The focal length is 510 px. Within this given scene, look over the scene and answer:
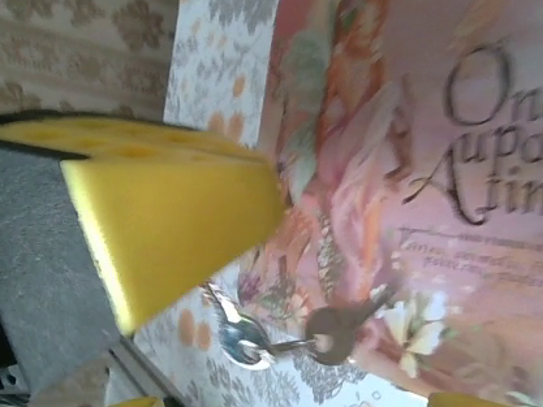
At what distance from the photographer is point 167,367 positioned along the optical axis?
0.556 meters

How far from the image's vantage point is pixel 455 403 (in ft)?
0.263

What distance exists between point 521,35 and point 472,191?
5.1 cm

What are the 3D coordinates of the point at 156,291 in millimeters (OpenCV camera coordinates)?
(-22, 17, 96)

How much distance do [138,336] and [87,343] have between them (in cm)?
56.6

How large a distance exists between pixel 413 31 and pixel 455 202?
0.229 feet

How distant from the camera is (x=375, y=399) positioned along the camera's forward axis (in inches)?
11.85

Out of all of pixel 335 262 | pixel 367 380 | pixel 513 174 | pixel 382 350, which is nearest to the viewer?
pixel 513 174

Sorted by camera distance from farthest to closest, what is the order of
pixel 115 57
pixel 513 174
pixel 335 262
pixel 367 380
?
pixel 115 57, pixel 367 380, pixel 335 262, pixel 513 174

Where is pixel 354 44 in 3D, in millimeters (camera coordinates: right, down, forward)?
(36, -69, 222)

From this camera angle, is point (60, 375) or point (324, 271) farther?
point (324, 271)

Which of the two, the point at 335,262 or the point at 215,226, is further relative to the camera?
the point at 335,262

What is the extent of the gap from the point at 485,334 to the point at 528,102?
7.4 cm

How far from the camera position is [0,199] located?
0.100 meters

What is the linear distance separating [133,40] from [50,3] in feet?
0.349

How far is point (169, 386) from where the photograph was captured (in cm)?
54.4

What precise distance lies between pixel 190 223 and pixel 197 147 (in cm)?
2.1

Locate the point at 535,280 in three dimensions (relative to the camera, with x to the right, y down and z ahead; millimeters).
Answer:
(78, 23, 145)

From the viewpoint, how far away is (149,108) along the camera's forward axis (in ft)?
2.336

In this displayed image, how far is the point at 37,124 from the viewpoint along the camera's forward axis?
0.122m

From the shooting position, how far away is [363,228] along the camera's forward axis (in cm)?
20.7

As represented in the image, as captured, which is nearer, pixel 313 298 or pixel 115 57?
pixel 313 298

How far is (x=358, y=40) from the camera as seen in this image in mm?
220
